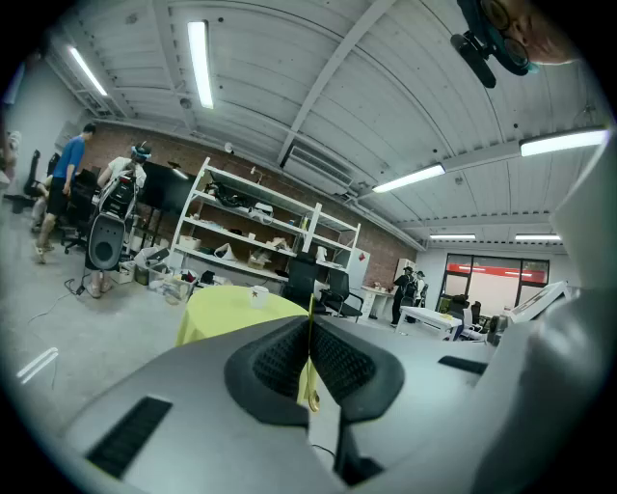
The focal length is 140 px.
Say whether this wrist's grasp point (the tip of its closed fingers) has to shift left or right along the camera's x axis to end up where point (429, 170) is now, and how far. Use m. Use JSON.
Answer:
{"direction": "right", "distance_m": 1.737}

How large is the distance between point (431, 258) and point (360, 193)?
4.458 meters

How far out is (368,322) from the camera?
335.6 cm

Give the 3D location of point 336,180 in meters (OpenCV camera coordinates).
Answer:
(0.644, -1.361, 2.926)

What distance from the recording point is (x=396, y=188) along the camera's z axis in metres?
2.907

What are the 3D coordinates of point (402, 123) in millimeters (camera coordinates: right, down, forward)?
(1294, -1635, 1427)

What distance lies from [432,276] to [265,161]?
686.4cm

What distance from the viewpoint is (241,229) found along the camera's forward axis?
284.4cm

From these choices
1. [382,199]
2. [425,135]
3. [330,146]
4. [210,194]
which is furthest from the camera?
[382,199]

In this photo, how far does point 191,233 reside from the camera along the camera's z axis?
242.9 centimetres

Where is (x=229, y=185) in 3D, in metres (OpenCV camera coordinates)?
(-1.524, -1.185, 2.617)

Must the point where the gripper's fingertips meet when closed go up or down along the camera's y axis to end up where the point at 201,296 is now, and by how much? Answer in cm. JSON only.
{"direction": "down", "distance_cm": 18.1}

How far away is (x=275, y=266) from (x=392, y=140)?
3.151 meters

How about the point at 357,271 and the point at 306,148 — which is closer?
the point at 306,148

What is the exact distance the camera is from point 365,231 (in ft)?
13.665

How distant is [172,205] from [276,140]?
231.7 centimetres

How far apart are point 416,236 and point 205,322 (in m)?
6.848

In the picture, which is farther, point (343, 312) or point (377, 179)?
point (377, 179)

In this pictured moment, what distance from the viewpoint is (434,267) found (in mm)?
4752

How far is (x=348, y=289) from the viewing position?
2711mm

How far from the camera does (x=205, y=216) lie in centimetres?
255.6

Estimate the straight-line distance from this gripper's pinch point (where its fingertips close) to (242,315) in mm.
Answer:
581

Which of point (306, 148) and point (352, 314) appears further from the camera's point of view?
point (306, 148)

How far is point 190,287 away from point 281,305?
163.1cm

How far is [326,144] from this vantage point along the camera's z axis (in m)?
2.343

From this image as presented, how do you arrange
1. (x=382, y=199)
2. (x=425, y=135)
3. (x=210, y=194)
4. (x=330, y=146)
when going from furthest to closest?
(x=382, y=199)
(x=330, y=146)
(x=210, y=194)
(x=425, y=135)

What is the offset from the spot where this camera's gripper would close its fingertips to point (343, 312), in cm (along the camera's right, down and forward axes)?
(56.6, 98.4, 200.4)
